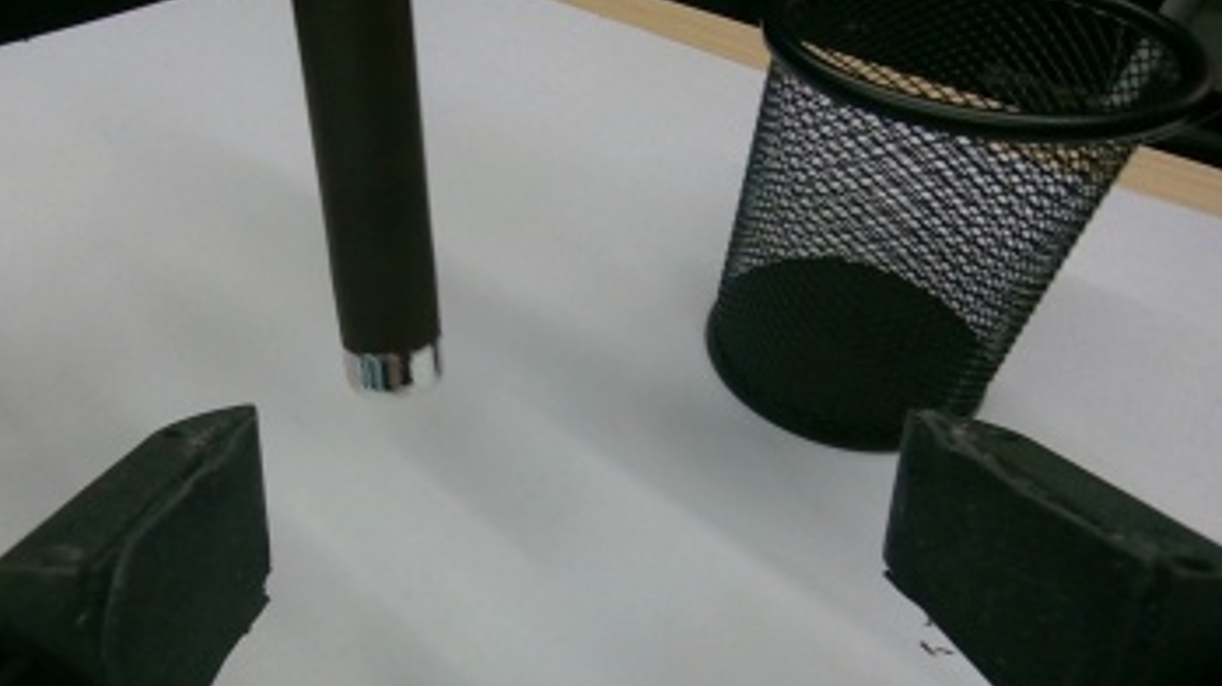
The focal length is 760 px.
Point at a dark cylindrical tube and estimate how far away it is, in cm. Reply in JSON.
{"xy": [383, 348], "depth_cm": 13.6}
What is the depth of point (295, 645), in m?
0.173
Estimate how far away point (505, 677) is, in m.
0.167
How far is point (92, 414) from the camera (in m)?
0.223
